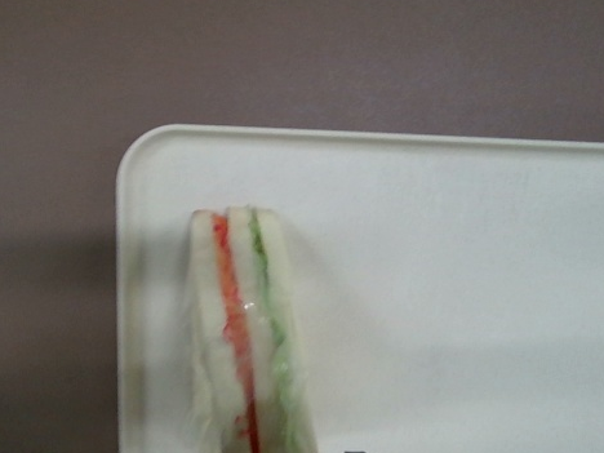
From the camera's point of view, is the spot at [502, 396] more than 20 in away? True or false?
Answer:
false
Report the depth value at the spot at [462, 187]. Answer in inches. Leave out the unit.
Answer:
11.8
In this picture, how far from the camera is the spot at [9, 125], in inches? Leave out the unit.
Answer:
11.1
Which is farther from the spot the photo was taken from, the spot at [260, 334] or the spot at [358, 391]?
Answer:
spot at [358, 391]
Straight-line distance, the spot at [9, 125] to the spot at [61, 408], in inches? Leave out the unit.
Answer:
6.8
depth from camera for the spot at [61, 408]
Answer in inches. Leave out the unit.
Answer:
11.7
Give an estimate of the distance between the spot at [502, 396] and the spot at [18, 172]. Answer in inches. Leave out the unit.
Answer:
12.7
